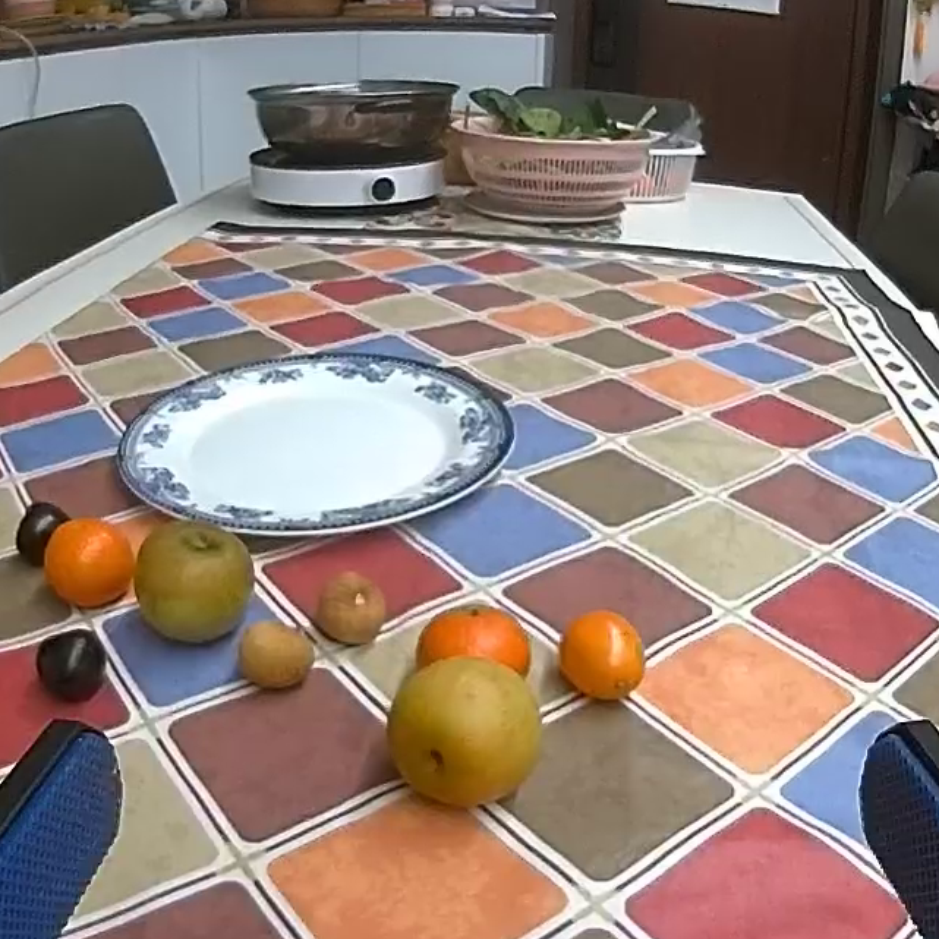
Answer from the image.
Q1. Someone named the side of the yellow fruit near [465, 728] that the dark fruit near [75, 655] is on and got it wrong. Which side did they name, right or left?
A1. Right

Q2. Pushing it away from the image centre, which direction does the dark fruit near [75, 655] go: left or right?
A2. Left

